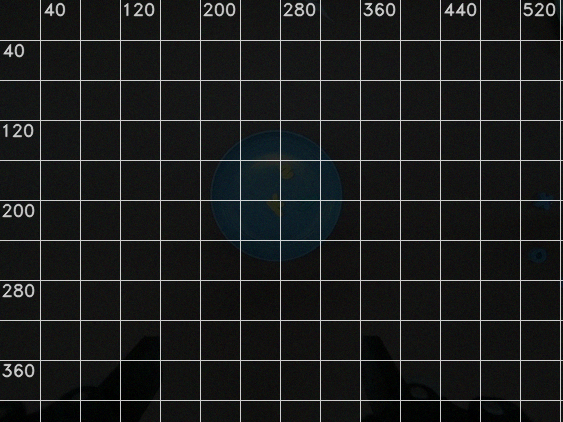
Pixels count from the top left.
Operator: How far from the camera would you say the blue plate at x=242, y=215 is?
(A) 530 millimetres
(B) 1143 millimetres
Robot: A
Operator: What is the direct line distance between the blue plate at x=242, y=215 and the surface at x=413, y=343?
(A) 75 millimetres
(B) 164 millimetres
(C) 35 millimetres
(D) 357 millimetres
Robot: D
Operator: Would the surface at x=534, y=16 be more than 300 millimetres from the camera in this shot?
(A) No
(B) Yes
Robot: B
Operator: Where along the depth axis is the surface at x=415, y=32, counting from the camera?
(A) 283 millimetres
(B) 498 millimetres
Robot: B
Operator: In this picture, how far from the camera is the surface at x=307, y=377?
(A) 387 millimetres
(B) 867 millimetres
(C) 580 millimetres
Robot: C
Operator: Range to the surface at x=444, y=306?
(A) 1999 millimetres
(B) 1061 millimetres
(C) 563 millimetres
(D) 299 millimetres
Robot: C
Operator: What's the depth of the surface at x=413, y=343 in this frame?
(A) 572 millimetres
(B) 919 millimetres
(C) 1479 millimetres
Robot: A
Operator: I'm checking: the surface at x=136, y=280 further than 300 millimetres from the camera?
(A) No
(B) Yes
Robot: B
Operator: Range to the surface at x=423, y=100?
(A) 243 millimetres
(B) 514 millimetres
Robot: B
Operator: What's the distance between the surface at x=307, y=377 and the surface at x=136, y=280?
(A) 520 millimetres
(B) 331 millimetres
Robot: B
